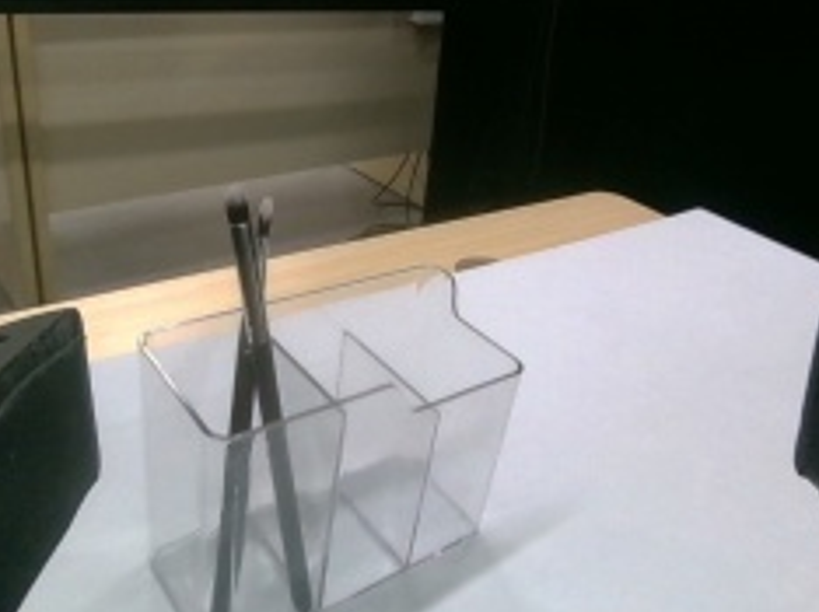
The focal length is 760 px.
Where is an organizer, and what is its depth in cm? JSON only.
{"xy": [306, 505], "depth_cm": 24.0}
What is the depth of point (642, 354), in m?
0.466
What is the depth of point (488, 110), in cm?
152.1
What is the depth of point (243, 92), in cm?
163.8
